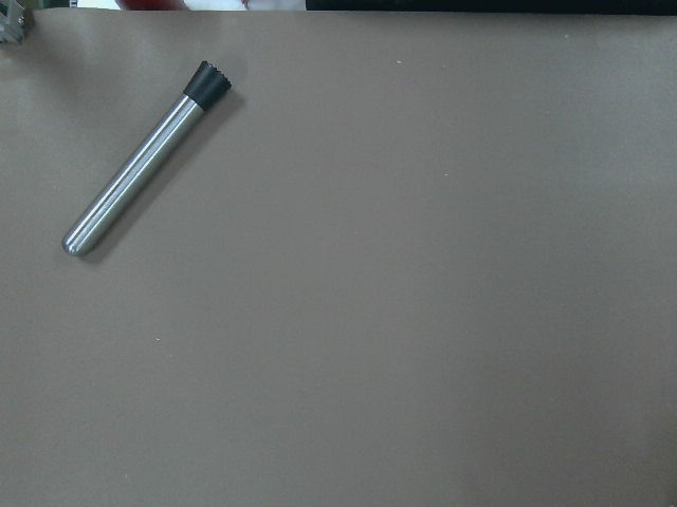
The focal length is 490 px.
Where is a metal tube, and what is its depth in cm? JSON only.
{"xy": [138, 174], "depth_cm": 43.8}
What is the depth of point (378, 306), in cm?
43.4
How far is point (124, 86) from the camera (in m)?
0.466
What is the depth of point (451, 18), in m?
0.465
